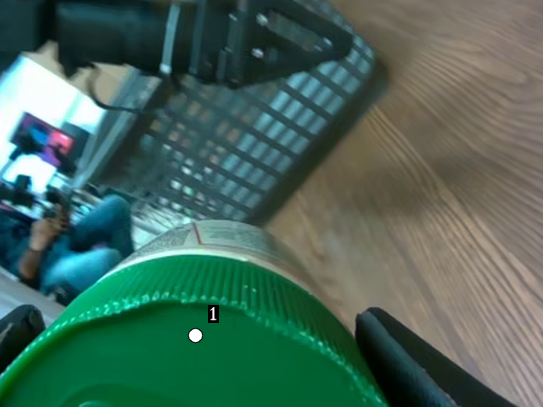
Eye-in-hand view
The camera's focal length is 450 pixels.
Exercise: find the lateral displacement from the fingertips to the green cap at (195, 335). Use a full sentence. The left-right offset of the green cap at (195, 335) with respect to the end effector is 0.001 m to the left.
